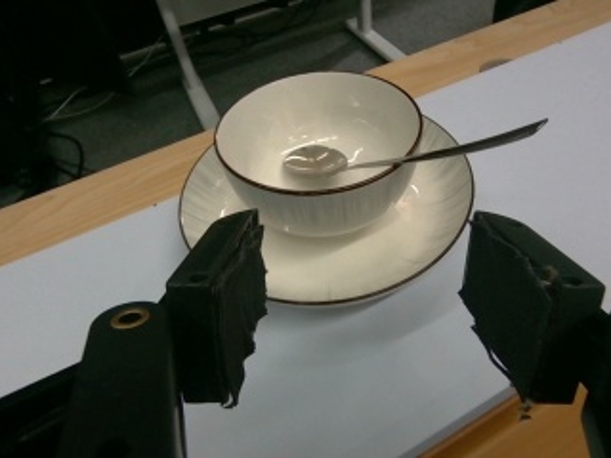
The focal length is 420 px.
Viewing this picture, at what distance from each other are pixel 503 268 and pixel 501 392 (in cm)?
13.7

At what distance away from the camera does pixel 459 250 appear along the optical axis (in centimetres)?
24.8

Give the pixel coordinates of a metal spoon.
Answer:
(400,159)

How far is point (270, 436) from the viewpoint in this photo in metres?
0.197

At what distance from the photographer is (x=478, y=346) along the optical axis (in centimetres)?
20.9

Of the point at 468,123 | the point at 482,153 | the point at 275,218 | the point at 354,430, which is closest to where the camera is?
the point at 354,430

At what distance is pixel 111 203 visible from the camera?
35.1 cm

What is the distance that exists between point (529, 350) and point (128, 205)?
0.330 m

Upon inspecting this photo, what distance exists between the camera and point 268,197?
203mm

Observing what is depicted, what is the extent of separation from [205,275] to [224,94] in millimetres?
1662

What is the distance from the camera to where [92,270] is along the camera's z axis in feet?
0.920

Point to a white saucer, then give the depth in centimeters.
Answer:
(342, 266), 24.2 centimeters

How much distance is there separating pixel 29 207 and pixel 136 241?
14.1cm

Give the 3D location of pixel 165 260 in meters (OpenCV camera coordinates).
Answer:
(-0.092, 0.021, 0.277)

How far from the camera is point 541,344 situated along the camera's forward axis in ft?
0.239

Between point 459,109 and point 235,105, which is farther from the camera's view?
point 459,109

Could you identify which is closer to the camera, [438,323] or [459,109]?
[438,323]

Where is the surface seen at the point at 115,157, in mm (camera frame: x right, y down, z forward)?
(-654, -247, 1460)

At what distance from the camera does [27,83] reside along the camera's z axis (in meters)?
1.667

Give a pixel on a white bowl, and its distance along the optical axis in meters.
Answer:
(319,144), 0.275 meters
